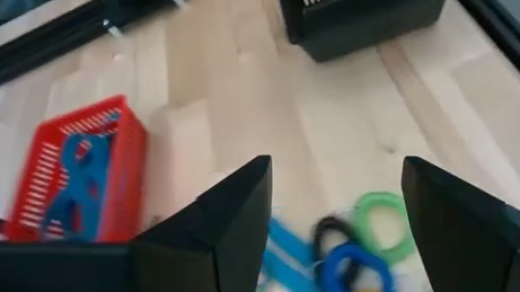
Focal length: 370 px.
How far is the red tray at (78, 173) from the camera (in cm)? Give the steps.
Actual size: about 11.4 cm
Edge pixels: (24, 167), (144, 169)
Apparent size = sqrt((144 - 24)^2 + (169 - 167)^2) = 120 px
Distance = focal length * actual size / apparent size = 370 * 11.4 / 120 = 35.1 cm
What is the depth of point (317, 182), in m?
0.307
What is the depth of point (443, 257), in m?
0.081
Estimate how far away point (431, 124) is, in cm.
30.1
